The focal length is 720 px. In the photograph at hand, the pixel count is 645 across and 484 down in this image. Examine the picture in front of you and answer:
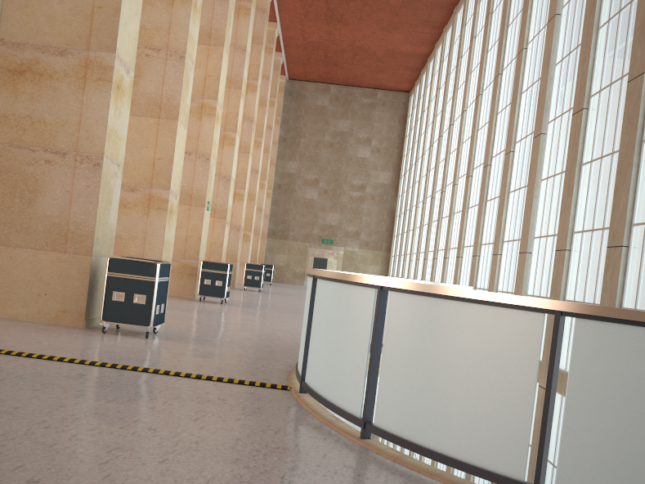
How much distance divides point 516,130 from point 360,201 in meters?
37.2

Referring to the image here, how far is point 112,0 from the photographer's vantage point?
14.6m

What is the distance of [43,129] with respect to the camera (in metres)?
14.5

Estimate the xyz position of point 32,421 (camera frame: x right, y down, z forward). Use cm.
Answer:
(-280, 173, 678)

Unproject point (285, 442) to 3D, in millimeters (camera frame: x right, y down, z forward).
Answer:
(-372, 2035, 7250)

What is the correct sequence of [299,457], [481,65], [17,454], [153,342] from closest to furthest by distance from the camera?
[17,454] → [299,457] → [153,342] → [481,65]

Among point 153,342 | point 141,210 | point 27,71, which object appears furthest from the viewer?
point 141,210

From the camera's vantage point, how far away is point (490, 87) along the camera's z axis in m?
30.3

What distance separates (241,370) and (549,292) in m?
10.8

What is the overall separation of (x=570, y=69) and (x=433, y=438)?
1593cm

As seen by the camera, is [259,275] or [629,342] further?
[259,275]

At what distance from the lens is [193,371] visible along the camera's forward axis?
10844 millimetres

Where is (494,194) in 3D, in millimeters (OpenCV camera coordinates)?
(6305, -1739, 26968)

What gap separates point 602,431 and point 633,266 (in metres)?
9.68

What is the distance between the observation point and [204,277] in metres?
26.3

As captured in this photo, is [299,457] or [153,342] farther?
[153,342]

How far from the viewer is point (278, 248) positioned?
61.8 metres

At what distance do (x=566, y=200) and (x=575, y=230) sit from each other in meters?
0.96

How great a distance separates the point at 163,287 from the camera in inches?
576

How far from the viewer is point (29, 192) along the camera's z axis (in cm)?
1450

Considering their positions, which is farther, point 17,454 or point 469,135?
point 469,135

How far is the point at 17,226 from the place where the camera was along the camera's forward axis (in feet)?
47.5

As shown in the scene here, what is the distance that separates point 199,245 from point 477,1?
18.4m
